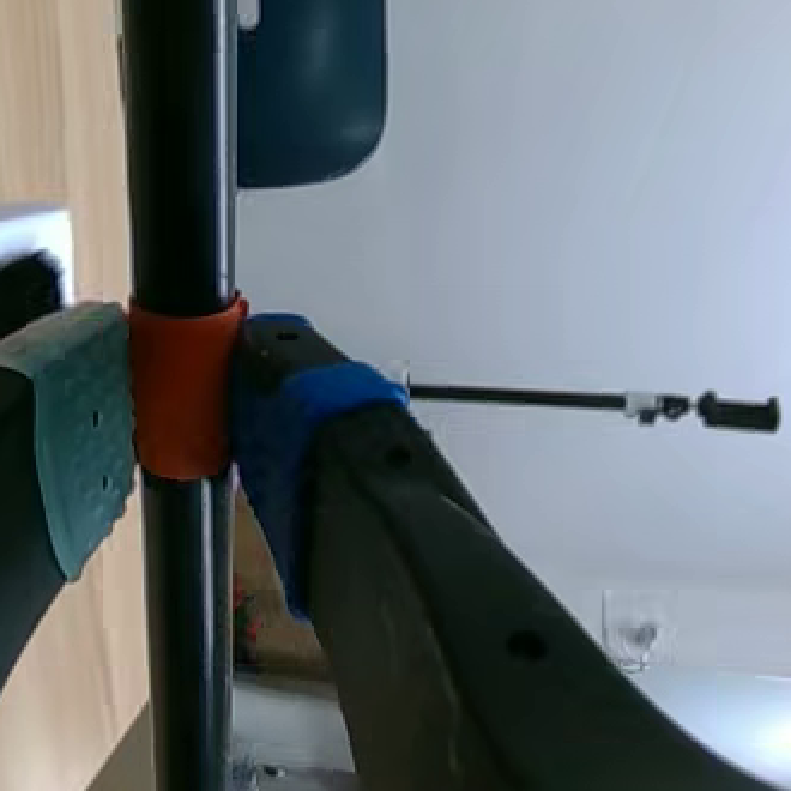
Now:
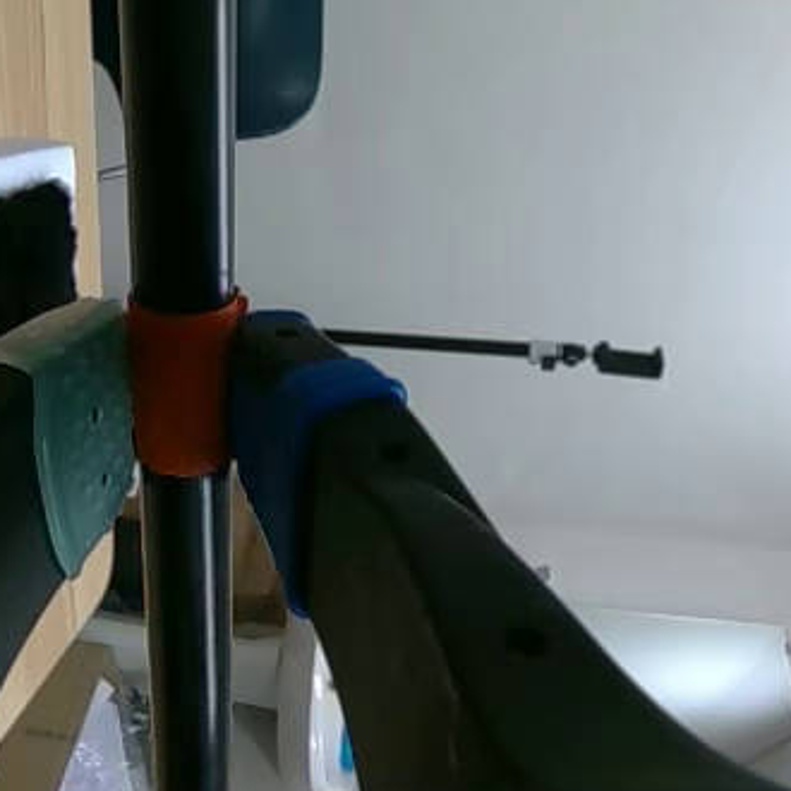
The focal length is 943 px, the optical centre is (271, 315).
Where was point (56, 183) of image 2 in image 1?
[40, 255]
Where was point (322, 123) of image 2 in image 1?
[394, 169]
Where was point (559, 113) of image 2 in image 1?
[647, 144]
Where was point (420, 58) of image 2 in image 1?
[494, 92]
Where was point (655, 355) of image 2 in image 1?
[770, 407]
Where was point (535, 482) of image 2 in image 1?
[636, 538]
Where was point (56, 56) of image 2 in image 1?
[77, 107]
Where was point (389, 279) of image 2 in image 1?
[469, 325]
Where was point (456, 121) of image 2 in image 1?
[535, 156]
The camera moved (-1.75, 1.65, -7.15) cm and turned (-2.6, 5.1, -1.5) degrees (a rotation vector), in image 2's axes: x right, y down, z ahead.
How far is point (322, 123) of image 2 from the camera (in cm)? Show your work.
Match in image 1: (394, 169)
Lens distortion: small
With the camera's turn undone = (394, 169) rotated by (2.6, -5.1, 1.5) degrees = (314, 128)
Parallax in x = 314 − 322 = -8 px, too small to triangulate
Depth ≈ 156.2 cm
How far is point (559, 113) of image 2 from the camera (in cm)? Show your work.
Match in image 1: (647, 144)
Lens distortion: small
With the camera's turn undone = (647, 144) rotated by (2.6, -5.1, 1.5) degrees = (560, 114)
Parallax in x = 560 − 559 = 1 px, too small to triangulate
Depth ≈ 148.6 cm
